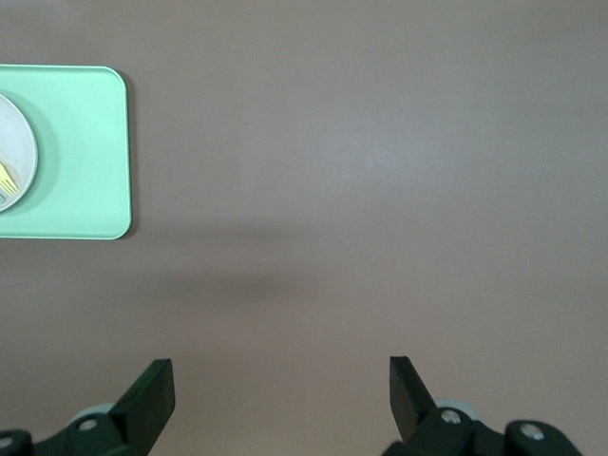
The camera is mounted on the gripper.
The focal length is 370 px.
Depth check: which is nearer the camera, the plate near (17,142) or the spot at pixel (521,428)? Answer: spot at pixel (521,428)
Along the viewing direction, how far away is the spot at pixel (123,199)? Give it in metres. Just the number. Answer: 0.578
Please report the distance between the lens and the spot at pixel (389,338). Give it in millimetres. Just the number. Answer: 601
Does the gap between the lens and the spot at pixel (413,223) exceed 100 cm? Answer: No.
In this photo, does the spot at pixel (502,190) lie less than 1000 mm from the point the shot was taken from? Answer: Yes.
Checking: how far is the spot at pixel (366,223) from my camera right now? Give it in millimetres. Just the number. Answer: 579
